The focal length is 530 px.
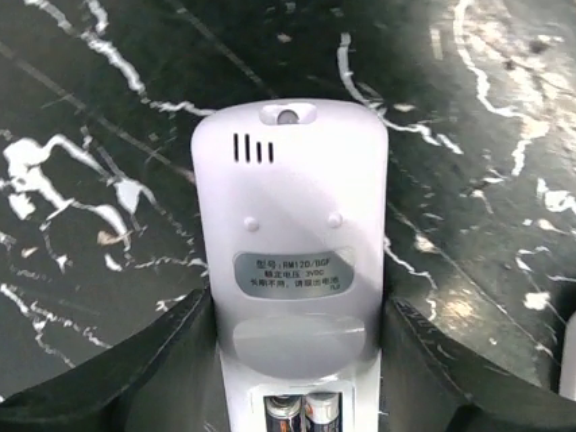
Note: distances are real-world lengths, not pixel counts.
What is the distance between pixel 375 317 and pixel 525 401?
0.207ft

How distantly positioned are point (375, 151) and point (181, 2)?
0.191 ft

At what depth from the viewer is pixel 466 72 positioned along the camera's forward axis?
4.83 inches

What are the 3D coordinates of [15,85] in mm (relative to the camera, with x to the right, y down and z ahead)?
(-71, -34, 141)

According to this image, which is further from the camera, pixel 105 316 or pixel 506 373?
pixel 105 316

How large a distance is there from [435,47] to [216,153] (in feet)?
0.18

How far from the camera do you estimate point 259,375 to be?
0.13 metres

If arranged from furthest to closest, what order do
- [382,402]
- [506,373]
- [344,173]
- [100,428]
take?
[382,402] > [344,173] > [506,373] > [100,428]

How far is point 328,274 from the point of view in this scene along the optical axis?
4.79 inches

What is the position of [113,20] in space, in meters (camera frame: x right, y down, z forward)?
(-0.042, -0.047, 0.130)

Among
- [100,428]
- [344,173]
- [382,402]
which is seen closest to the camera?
[100,428]

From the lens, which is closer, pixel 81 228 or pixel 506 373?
pixel 506 373

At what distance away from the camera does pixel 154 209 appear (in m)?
0.15

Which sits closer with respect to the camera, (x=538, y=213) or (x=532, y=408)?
(x=532, y=408)

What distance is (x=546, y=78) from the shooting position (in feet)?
0.40

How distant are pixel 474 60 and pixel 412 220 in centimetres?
4.3

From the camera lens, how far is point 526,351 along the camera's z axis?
0.15 m

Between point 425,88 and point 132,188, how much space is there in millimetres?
82

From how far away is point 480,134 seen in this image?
0.419 ft

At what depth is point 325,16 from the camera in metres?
0.12

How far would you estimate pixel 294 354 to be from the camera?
128 millimetres

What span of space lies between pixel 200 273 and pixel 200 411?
0.158 ft

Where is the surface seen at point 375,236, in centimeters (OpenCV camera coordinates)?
(2.1, 0.5, 12.4)
